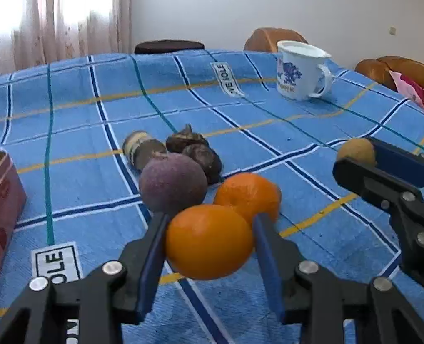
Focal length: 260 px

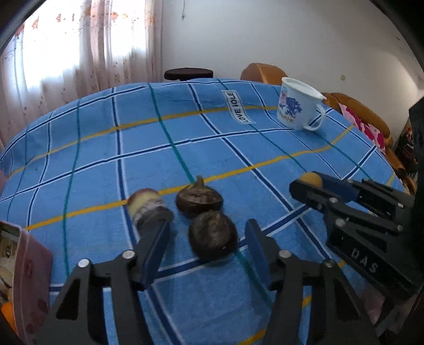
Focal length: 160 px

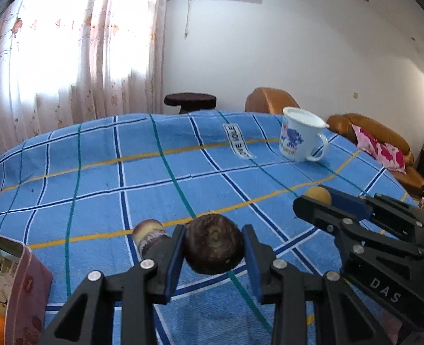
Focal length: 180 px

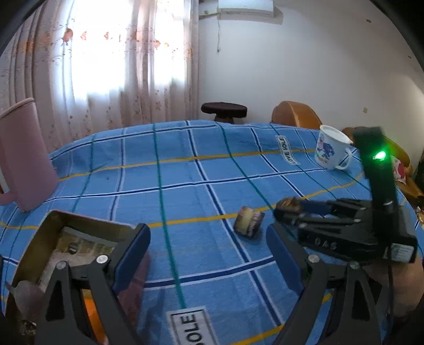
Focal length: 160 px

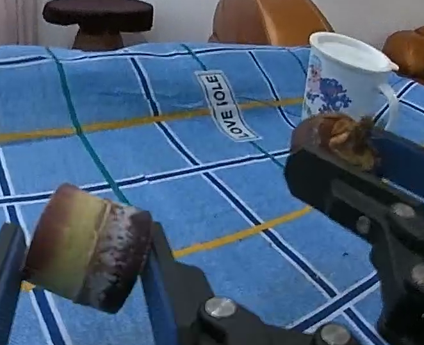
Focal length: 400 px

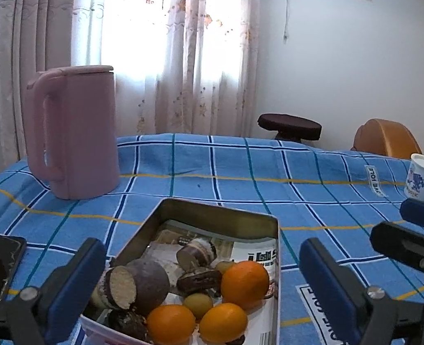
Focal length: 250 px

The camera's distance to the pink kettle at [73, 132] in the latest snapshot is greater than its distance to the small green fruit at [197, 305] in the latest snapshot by 13.9 centimetres.
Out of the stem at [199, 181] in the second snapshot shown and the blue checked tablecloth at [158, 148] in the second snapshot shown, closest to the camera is the stem.
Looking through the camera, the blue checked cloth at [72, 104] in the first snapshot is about 34.8 centimetres away.
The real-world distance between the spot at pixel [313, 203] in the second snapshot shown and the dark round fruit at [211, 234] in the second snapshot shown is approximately 8.4 centimetres.
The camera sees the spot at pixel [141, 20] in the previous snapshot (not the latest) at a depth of 193.2 centimetres.
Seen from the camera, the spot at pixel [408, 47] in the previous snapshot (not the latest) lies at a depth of 228.1 centimetres.
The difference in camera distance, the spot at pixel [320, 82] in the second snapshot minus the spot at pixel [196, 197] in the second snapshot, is 157.2 centimetres.
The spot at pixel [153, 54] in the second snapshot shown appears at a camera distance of 155.3 centimetres.
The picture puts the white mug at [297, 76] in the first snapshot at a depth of 41.8 centimetres.
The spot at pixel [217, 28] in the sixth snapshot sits 174.4 centimetres from the camera.
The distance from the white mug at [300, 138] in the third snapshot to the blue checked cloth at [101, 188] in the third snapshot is 36.6 centimetres.
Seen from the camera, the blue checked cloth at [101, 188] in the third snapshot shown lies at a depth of 22.8 centimetres.
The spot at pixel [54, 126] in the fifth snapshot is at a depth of 32.0 centimetres.
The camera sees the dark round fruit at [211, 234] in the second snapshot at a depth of 11.5 centimetres.
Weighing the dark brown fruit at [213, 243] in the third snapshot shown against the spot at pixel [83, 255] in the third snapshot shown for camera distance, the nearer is the dark brown fruit at [213, 243] in the third snapshot shown.
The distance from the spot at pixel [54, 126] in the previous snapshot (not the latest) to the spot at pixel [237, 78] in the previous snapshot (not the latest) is 21.0 centimetres.
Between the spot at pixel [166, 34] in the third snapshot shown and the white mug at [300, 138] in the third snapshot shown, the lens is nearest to the white mug at [300, 138] in the third snapshot shown.
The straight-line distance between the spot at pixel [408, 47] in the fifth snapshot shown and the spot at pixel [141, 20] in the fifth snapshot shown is 174.6 centimetres.
